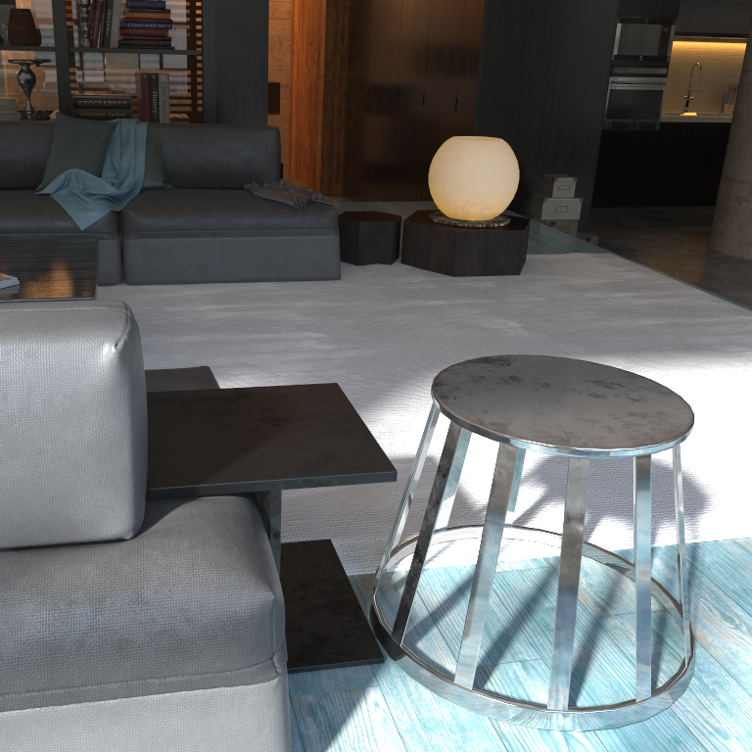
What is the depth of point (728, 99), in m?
10.233
